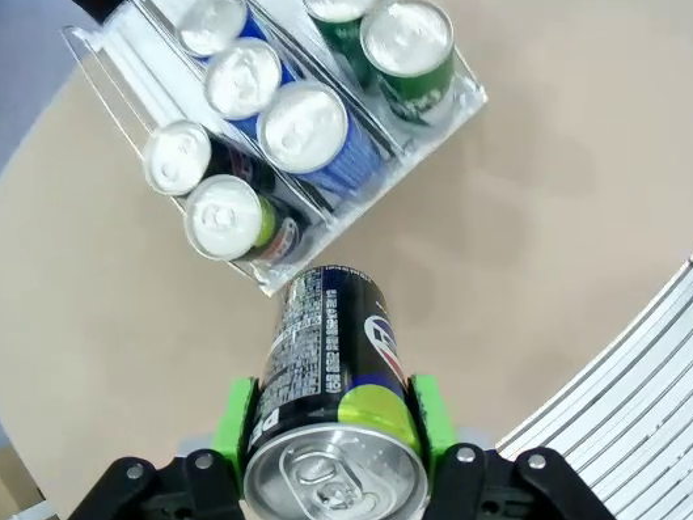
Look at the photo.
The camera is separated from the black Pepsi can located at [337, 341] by 0.143 m.
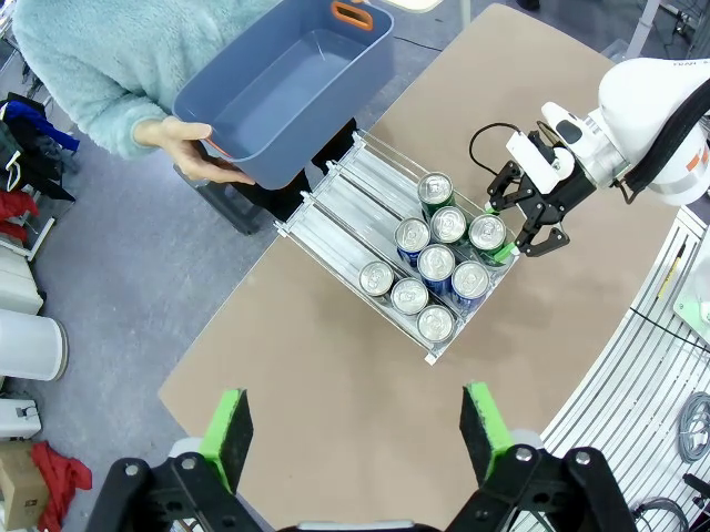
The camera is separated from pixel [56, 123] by 2.560 m.
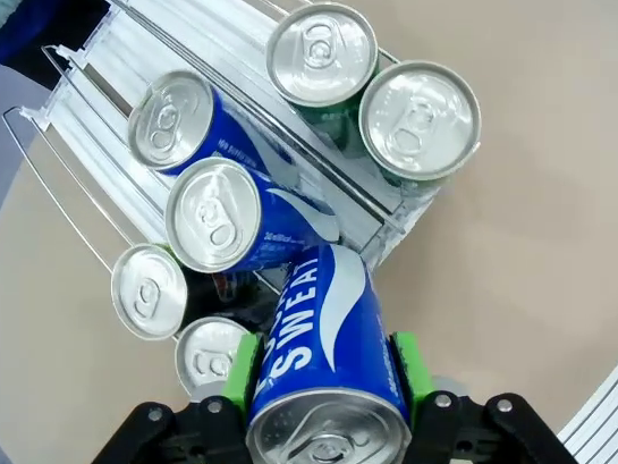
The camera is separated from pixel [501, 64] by 0.284 m.
